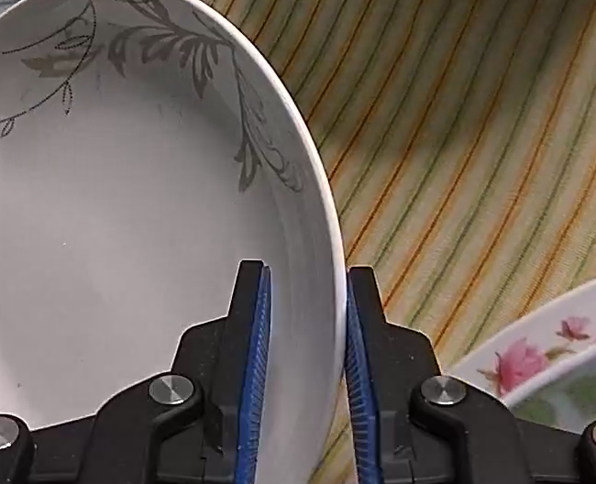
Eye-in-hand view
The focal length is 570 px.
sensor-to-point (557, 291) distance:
14.1 centimeters
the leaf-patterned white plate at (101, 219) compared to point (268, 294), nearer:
point (268, 294)
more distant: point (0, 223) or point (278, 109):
point (0, 223)
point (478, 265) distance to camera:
15.3 centimeters
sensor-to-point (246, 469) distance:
7.6 centimeters
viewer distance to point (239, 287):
11.3 centimeters
